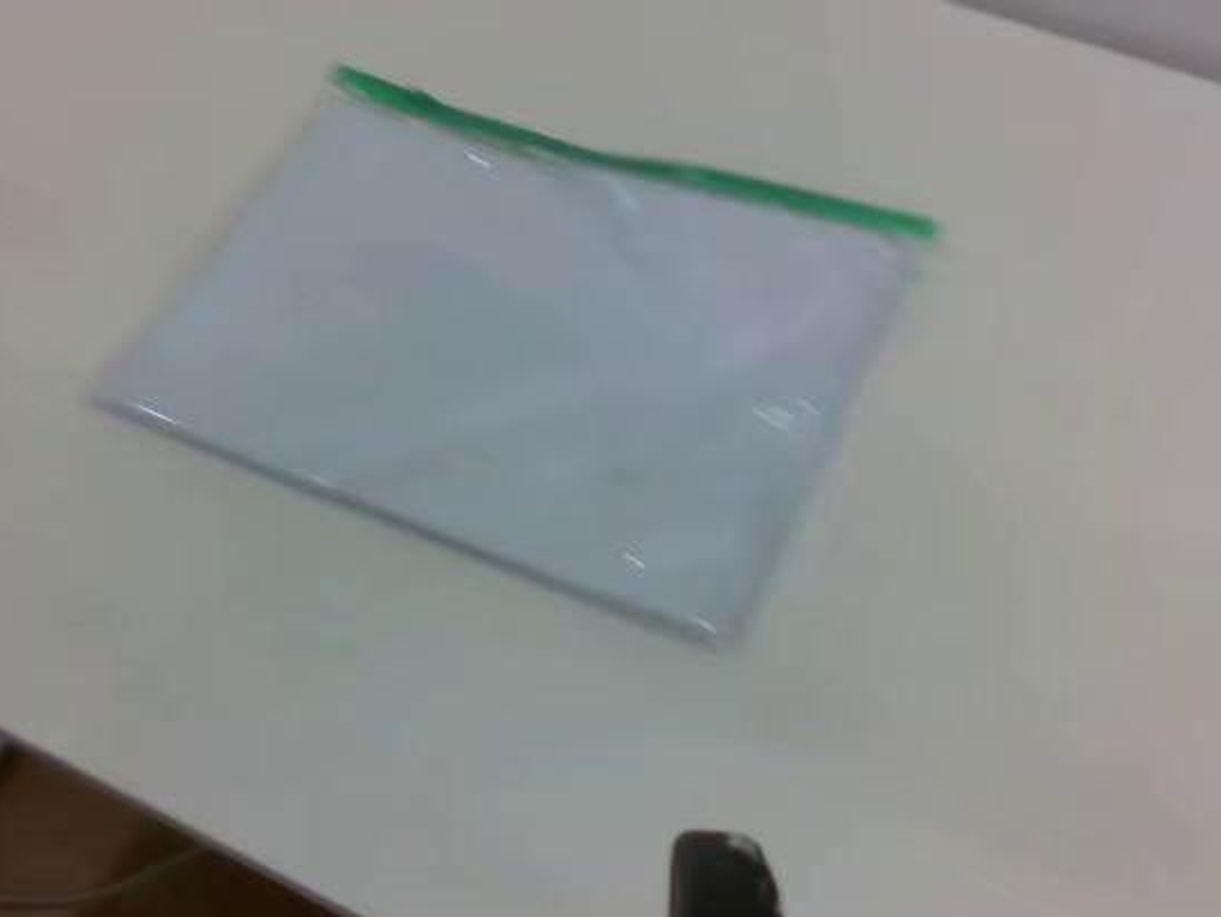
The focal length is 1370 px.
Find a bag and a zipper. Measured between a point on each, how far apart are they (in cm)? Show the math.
Bag: at (501, 363), depth ≈ 62.3 cm
Zipper: at (645, 167), depth ≈ 67.4 cm
Gap across the image ≈ 12.5 cm
Depth gap = 67.4 - 62.3 = 5.1 cm
Straight-line distance = sqrt(gap across the image^2 + depth gap^2) = sqrt(12.5^2 + 5.1^2) = 13.5 cm
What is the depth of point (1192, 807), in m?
0.506
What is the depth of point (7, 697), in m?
0.558
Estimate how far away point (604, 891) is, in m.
0.505
